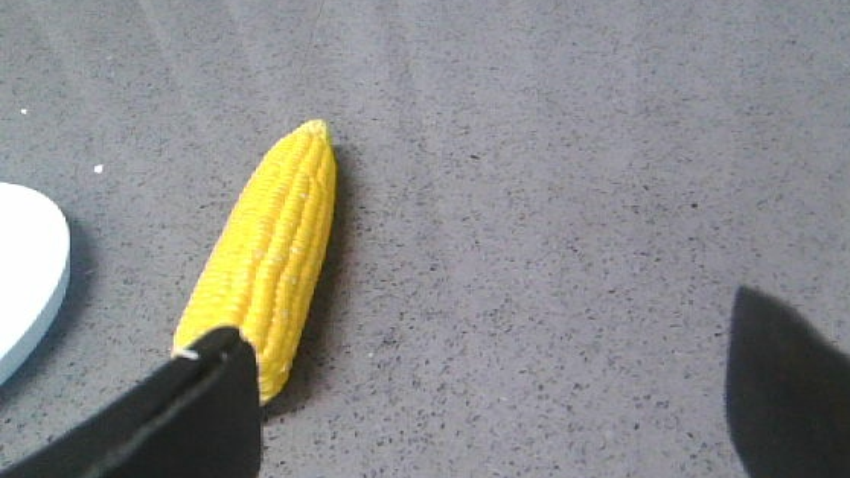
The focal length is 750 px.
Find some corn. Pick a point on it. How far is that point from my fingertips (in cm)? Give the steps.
Where the fingertips would meet: at (502, 375), depth ≈ 11.7 cm
Corn: at (259, 279), depth ≈ 31.2 cm
Ahead = object depth - fingertip depth = 31.2 - 11.7 = 19.5 cm
Right of the fingertips ≈ -9.6 cm
Down from the fingertips ≈ 1.4 cm
Distance = √(ahead² + right² + down²) = √(19.5² + (-9.6)² + 1.4²) = 21.8 cm
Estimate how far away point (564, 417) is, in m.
0.302
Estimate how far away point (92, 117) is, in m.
0.510
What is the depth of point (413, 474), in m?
0.290
